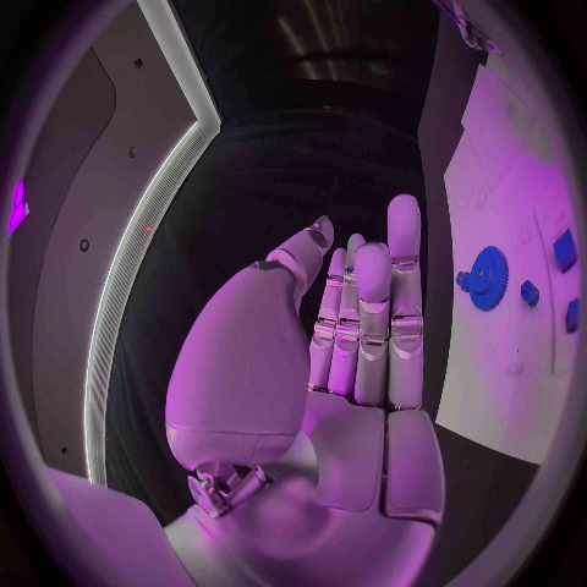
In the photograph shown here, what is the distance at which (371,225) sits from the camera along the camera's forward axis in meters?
0.651

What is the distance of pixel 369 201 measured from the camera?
68.1 centimetres

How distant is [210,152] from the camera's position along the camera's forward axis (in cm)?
107.0

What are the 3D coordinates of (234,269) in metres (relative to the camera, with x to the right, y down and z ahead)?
(-0.280, -0.094, 0.726)

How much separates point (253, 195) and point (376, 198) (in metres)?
0.621

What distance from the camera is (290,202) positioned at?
761mm

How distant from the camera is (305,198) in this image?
750 mm

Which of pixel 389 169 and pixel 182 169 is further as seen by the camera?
pixel 182 169

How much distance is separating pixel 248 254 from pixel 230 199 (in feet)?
1.151

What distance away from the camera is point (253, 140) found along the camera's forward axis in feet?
3.187

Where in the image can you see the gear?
[488,276]

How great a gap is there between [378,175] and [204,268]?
0.960m

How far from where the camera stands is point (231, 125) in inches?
44.28

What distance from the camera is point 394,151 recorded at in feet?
2.373

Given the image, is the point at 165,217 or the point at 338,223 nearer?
the point at 338,223

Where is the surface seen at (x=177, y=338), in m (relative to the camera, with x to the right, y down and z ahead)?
(-0.591, 0.172, 0.706)

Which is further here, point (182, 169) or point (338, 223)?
point (182, 169)

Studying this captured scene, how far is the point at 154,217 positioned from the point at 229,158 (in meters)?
0.651
